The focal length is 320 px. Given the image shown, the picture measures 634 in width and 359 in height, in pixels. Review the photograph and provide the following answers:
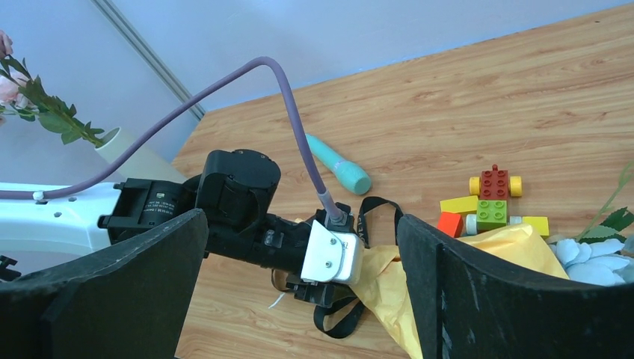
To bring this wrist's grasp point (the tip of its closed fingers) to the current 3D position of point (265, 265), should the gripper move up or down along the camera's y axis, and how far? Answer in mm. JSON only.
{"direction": "down", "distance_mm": 76}

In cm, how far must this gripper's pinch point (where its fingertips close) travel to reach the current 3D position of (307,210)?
43.9

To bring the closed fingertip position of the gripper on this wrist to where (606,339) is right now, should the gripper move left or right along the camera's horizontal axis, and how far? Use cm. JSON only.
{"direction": "right", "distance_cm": 4.7}

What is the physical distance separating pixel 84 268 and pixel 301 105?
79.7cm

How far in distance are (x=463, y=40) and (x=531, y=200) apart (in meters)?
0.432

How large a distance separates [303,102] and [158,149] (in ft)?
1.616

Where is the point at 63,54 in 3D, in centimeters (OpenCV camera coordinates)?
(-63.3, -31.0, 80.0)

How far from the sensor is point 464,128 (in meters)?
0.546

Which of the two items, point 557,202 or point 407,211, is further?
point 407,211

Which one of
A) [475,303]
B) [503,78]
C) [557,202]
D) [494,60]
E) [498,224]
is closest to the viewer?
[475,303]

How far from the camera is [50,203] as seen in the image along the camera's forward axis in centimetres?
28.4

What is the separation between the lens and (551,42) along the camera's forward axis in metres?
0.584

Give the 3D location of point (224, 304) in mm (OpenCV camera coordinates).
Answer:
(-149, 211, 533)

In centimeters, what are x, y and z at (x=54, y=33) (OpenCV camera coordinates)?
(-64.4, -35.8, 78.7)

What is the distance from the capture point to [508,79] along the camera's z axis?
22.51 inches

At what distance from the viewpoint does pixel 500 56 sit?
0.622 m

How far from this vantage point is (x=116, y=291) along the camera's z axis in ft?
0.267

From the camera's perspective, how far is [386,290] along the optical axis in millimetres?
355

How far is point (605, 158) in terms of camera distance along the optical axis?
0.408 meters

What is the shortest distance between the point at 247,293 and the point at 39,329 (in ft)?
1.627

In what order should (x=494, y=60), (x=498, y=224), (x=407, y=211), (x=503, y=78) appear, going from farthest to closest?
(x=494, y=60) → (x=503, y=78) → (x=407, y=211) → (x=498, y=224)

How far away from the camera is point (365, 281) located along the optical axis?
36.8 centimetres

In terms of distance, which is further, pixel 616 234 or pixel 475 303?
pixel 616 234

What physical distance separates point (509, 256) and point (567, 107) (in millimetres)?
329

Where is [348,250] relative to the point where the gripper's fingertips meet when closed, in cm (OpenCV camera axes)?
(3.6, 4.5, 13.1)

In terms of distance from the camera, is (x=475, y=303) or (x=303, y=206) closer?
(x=475, y=303)

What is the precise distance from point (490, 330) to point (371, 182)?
1.553 feet
